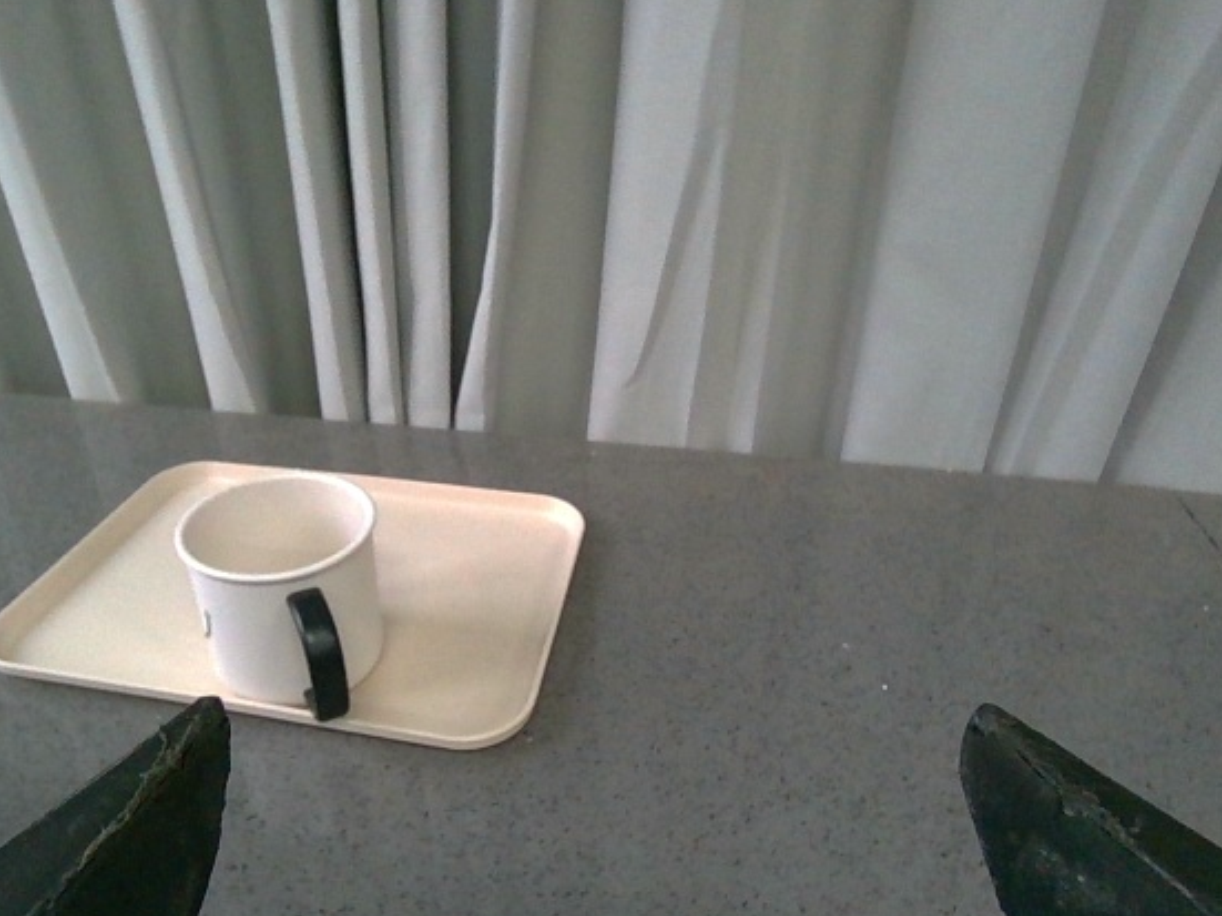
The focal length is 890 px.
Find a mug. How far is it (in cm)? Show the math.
Pixel: (273, 551)
Opposite edges: (273, 477), (286, 702)
Apparent size = √((286 - 273)² + (702 - 477)²) = 225 px
True size ≈ 11.9 cm
Depth = focal length · true size / apparent size = 890 · 11.9 / 225 = 47.1 cm
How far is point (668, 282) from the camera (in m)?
0.584
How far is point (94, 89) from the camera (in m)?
0.637
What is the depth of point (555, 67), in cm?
53.8
